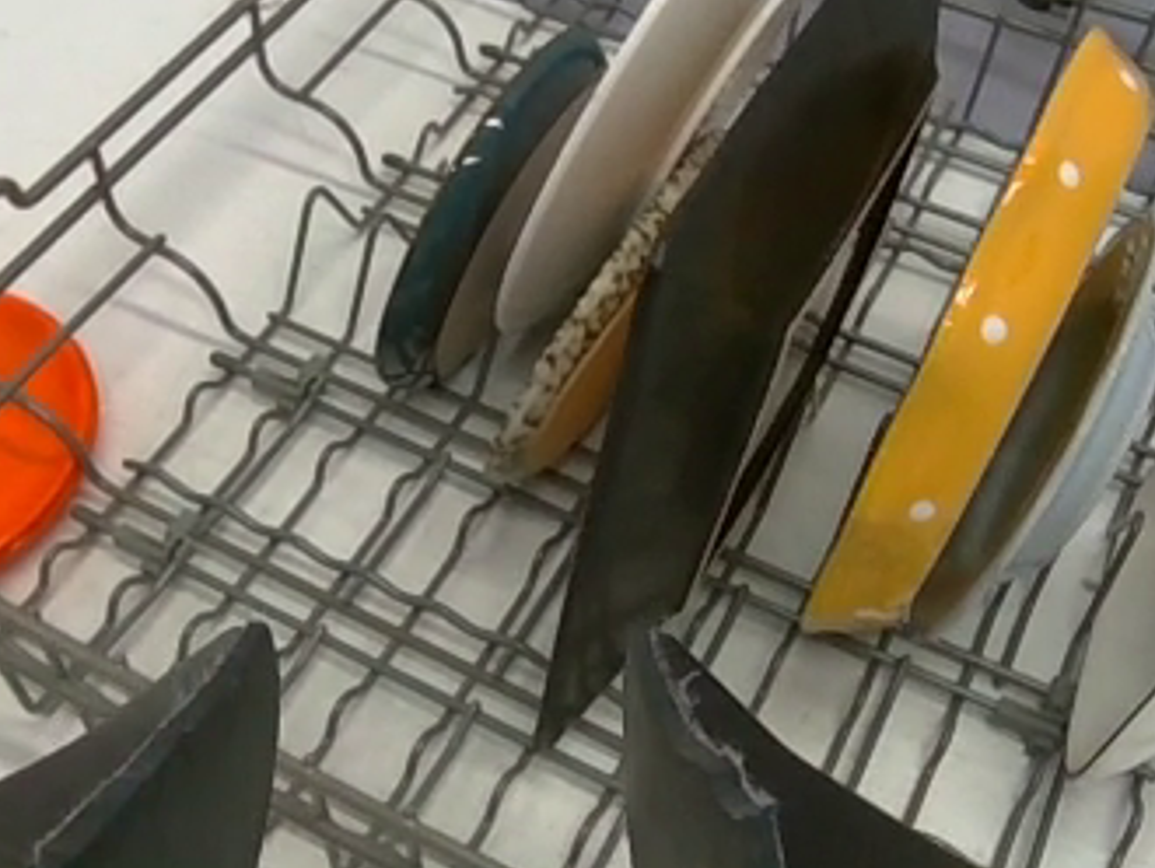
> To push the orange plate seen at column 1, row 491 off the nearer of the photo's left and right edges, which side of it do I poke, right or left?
right
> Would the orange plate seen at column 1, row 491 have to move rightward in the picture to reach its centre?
yes
